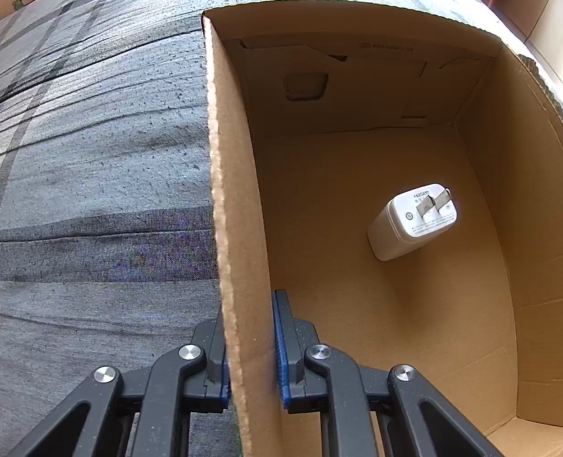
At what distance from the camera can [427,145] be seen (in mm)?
215

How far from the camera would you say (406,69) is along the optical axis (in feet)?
0.522

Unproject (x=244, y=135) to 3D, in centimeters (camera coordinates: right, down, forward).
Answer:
(-1.5, -3.9, 11.3)

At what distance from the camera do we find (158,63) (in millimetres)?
248

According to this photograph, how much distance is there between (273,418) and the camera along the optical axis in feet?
0.247

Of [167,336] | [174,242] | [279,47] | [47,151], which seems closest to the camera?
[279,47]

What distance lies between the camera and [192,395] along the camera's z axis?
0.213 feet

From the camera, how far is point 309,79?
0.535ft

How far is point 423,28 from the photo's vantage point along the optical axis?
0.125 meters

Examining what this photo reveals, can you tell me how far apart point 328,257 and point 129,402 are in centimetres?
14.4

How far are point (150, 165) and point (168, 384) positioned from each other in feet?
0.599

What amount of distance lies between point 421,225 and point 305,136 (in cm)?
11.6

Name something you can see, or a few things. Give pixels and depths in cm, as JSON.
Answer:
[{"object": "white plug adapter", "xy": [410, 222], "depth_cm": 13.7}]

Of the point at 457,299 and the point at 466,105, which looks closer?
the point at 457,299

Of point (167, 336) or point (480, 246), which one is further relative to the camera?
point (480, 246)

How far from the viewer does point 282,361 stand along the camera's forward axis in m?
0.077

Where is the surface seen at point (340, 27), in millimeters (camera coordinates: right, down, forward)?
(37, -114, 126)

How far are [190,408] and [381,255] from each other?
144 millimetres
